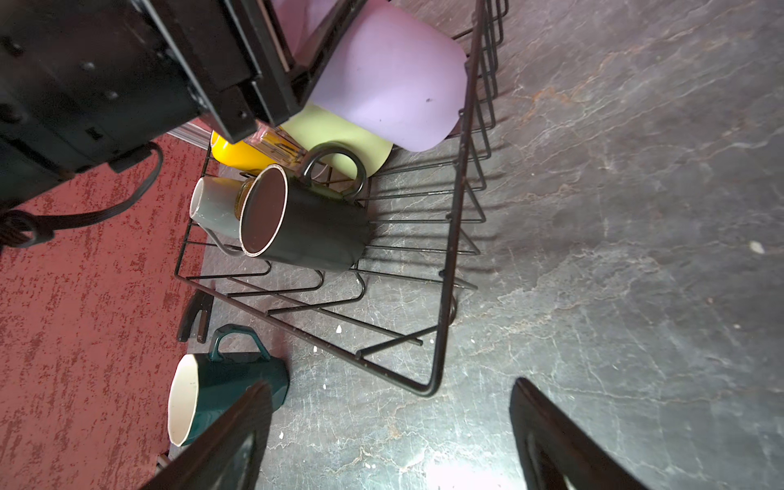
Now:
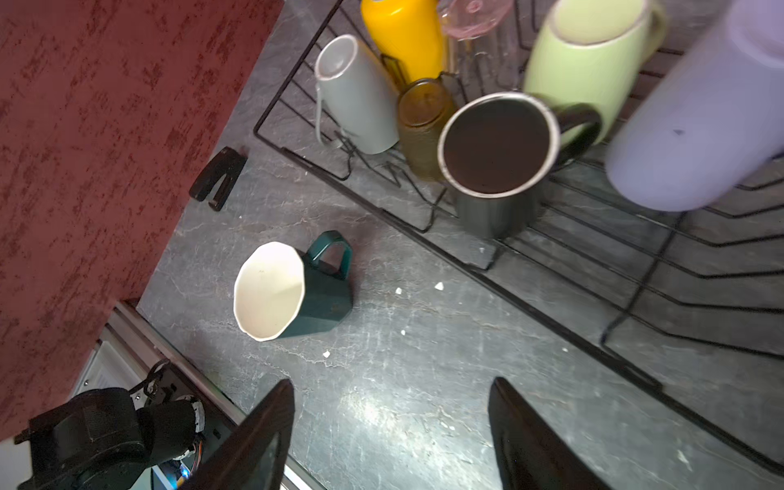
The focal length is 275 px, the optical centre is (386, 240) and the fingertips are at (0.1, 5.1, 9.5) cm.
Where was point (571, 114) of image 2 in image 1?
[312, 155]
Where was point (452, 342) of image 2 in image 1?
[357, 377]
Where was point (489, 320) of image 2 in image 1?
[375, 342]
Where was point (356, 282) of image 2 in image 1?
[289, 356]
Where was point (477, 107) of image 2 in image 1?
[255, 186]
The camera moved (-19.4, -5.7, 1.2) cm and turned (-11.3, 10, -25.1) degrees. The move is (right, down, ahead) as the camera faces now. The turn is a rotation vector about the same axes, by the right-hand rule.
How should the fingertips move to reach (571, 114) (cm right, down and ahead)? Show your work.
Same point in image 1: (312, 155)
Lens distortion: small
Corrected for the turn = (312, 155) rotated by (11.3, -10, 25.1) degrees = (313, 46)
Shift in x = 313 - 571 = -258 px
Pixels from centre = 313 - 386 = -73 px
Depth = (focal length × move right - pixels from centre × move ahead) / shift = (275 × (-19.4) - (-73) × 1.2) / (-258) = (-5335 - (-87.6)) / (-258) = -5247.4 / (-258) = 20.3 cm
Right of the camera ≈ 13.6 cm
Down from the camera ≈ -8.6 cm
Offset = (right, down, depth) - fingertips = (13.6, -8.6, 20.3) - (0.1, 5.1, 9.5) = (13.5, -13.7, 10.8) cm
Between the fingers? no
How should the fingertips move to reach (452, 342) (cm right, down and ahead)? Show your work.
Same point in image 1: (357, 377)
Lens distortion: small
Corrected for the turn = (357, 377) rotated by (11.3, -10, 25.1) degrees = (268, 287)
Shift in x = 268 - 452 = -184 px
Pixels from centre = 268 - 386 = -118 px
Depth = (focal length × move right - pixels from centre × move ahead) / shift = (275 × (-19.4) - (-118) × 1.2) / (-184) = (-5335 - (-141.6)) / (-184) = -5193.4 / (-184) = 28.2 cm
Right of the camera ≈ 6.8 cm
Down from the camera ≈ 9.8 cm
Offset = (right, down, depth) - fingertips = (6.8, 9.8, 28.2) - (0.1, 5.1, 9.5) = (6.7, 4.7, 18.7) cm
Between the fingers? no
